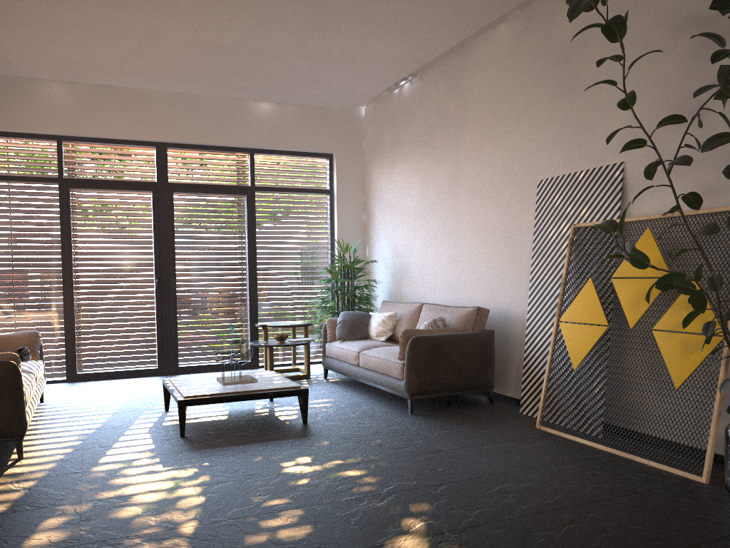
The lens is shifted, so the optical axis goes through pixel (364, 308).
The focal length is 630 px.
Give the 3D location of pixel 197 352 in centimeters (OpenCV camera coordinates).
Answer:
(-218, 57, 820)

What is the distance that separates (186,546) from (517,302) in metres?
3.86

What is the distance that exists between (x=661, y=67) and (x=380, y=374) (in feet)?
11.3

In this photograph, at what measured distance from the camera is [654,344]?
4.10 metres

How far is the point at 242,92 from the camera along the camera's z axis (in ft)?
24.7

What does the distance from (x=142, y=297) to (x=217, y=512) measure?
17.0 ft

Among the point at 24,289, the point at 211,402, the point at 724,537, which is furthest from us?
the point at 24,289

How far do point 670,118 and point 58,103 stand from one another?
6.58m

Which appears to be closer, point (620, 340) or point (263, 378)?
point (620, 340)

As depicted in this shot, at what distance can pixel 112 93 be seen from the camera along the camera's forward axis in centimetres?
750

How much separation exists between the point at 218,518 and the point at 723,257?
335 centimetres

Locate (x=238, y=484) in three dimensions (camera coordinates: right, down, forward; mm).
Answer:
(-746, 1033, 3722)

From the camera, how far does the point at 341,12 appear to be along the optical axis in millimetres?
5292

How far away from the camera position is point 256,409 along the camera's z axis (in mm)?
5835

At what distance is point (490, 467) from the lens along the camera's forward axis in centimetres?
398

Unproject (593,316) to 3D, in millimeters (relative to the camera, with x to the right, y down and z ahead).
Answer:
(1678, 56, 4635)

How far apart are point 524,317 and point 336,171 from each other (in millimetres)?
3995

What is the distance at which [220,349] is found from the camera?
8315 millimetres

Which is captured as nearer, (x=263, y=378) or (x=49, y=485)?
(x=49, y=485)

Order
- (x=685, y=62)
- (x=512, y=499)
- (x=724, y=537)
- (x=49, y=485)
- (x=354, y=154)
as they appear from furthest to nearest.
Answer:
(x=354, y=154) > (x=685, y=62) > (x=49, y=485) > (x=512, y=499) > (x=724, y=537)

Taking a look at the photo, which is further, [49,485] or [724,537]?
[49,485]

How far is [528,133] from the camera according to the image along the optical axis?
558 cm

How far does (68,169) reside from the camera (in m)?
7.50
